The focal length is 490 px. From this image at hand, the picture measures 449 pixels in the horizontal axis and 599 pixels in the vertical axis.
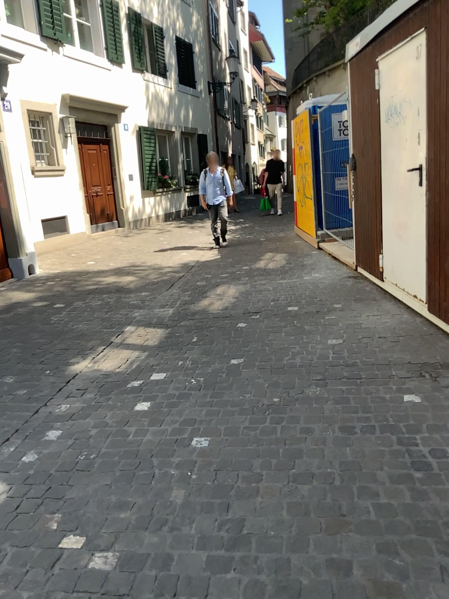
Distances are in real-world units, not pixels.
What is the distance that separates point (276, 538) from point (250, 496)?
0.89 feet

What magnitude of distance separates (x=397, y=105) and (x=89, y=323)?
11.3 feet

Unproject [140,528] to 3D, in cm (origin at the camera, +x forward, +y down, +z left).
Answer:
(199, 93, 34)

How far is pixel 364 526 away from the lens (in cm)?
188

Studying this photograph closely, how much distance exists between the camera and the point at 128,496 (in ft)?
7.23

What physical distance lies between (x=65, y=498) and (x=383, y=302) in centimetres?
345

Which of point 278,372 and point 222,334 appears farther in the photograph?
point 222,334

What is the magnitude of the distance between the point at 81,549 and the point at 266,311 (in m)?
3.14

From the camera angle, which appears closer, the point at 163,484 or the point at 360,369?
the point at 163,484

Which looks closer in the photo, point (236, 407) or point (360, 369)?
point (236, 407)

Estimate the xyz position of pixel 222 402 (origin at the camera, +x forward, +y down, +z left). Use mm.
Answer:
(2994, 635, 20)

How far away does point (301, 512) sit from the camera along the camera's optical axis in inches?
78.1

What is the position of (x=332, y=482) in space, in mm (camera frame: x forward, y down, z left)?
(2152, 804, -465)

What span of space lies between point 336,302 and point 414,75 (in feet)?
6.85

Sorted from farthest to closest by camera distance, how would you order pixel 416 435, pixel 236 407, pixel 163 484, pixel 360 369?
pixel 360 369
pixel 236 407
pixel 416 435
pixel 163 484

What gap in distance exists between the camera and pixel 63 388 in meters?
3.44

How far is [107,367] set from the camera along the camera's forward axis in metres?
3.76

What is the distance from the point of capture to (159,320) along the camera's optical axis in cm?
484

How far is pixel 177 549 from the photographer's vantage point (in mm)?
1860

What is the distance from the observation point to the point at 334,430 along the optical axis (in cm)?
256

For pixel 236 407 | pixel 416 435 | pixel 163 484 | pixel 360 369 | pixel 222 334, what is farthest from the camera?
pixel 222 334

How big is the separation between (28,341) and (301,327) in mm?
2462

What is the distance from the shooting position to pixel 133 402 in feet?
10.2
